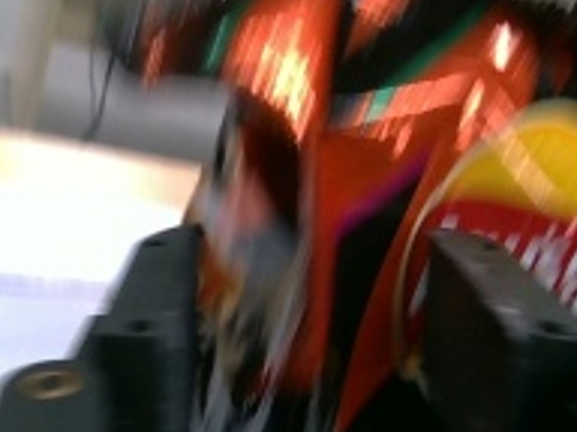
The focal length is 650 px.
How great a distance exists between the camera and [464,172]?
118 mm

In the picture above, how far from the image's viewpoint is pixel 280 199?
103 millimetres

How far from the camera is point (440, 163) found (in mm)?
117

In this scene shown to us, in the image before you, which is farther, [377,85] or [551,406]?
[377,85]

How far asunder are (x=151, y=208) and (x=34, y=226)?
0.278ft

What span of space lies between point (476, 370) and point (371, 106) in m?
0.056

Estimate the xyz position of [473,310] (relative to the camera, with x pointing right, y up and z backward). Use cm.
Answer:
(2.5, -1.3, -8.8)

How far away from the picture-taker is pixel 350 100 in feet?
0.402

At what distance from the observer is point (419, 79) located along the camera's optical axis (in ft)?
0.385

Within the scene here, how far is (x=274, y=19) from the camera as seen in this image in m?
0.103

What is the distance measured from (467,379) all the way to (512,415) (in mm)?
11

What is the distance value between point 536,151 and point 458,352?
2.33 inches

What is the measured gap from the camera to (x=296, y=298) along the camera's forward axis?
0.100 m

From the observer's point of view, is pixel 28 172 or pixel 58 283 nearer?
pixel 58 283

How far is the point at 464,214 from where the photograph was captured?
0.113 m

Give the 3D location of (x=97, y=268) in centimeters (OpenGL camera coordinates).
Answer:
(-9.8, -2.7, -32.8)

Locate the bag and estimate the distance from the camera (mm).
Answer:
(392, 256), 106 mm
